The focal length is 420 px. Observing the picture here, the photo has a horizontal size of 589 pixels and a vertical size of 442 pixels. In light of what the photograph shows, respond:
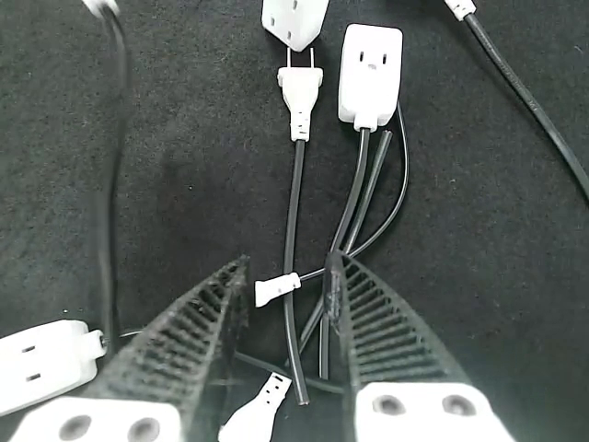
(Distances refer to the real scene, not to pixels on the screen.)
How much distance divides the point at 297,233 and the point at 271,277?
26 millimetres

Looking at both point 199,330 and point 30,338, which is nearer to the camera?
point 199,330

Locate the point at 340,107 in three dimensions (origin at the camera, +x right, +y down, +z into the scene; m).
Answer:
(0.026, -0.055, 0.213)

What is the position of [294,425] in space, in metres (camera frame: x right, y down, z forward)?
(0.003, 0.095, 0.188)

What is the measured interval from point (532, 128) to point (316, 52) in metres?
0.126

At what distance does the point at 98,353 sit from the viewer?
183 millimetres

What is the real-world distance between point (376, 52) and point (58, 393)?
0.702ft

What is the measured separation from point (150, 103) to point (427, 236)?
161mm

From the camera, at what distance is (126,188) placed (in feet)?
0.699

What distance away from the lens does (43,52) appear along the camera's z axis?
0.231m

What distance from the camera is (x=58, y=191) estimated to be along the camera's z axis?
21.2 centimetres

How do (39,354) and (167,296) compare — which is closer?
(39,354)

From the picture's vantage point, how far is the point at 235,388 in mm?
192

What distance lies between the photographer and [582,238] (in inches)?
8.44

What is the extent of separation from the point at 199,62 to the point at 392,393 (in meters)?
0.205

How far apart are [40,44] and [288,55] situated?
0.138 meters

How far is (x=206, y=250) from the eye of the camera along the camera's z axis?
0.679ft

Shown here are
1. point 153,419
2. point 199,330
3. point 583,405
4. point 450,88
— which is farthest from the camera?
point 450,88

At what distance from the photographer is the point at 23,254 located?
20.3 centimetres

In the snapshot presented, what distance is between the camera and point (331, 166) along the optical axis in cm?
22.0

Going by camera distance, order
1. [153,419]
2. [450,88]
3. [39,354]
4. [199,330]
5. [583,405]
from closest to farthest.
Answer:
1. [153,419]
2. [199,330]
3. [39,354]
4. [583,405]
5. [450,88]

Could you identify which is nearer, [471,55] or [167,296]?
[167,296]

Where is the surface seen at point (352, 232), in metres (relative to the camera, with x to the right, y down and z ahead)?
(0.032, 0.009, 0.206)
